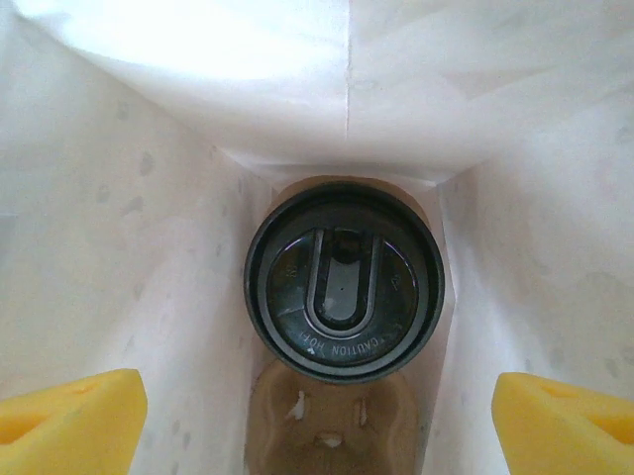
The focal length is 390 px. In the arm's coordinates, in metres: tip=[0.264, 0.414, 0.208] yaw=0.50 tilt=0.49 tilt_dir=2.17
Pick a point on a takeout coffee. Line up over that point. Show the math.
Takeout coffee: pixel (344, 280)
Going straight down, the gripper lands at: (328, 332)
Error right in the image ~ 0.006 m
Error up in the image ~ 0.022 m
Image right, in the arm's axes = (cos(yaw), sin(yaw)) = (cos(0.50), sin(0.50)) = (0.878, 0.479)
Image up, in the arm's axes = (-sin(yaw), cos(yaw)) = (-0.479, 0.878)
Move = error right * image right + error up * image up = 0.006 * (0.878, 0.479) + 0.022 * (-0.479, 0.878) = (-0.005, 0.022) m
Target = tip + move = (0.264, 0.414) + (-0.005, 0.022) = (0.259, 0.436) m
Distance to move = sqrt((-0.005)**2 + 0.022**2) = 0.023 m
Lined up before moving (within 0.02 m)? 0.023 >= 0.02, so no
